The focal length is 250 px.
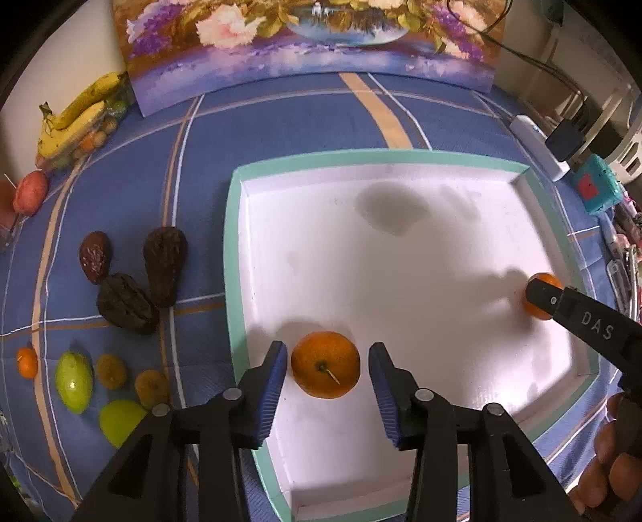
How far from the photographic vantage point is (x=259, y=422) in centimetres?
6.9

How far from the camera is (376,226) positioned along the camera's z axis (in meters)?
0.169

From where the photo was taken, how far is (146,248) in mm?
133

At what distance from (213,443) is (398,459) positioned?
0.122 m

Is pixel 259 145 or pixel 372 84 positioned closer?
pixel 259 145

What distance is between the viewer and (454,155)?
0.548ft

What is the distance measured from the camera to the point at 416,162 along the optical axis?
0.172m

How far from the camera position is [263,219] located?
16.7 centimetres

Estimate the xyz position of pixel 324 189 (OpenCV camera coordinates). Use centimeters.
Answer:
(0.0, -7.0, 17.7)

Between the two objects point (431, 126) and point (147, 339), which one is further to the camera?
point (431, 126)

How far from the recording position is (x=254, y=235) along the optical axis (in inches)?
6.41

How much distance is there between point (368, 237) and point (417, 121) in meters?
0.166

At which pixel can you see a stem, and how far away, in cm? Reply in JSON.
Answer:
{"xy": [325, 364], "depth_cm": 11.2}

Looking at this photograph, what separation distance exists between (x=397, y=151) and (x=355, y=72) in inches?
8.74

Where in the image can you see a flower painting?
(313, 43)

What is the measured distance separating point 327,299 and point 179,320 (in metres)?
0.101

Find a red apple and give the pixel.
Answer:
(29, 192)

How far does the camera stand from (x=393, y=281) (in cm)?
15.7

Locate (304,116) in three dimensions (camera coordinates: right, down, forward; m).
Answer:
(-0.020, -0.166, 0.206)

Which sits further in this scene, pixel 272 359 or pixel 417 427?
pixel 272 359
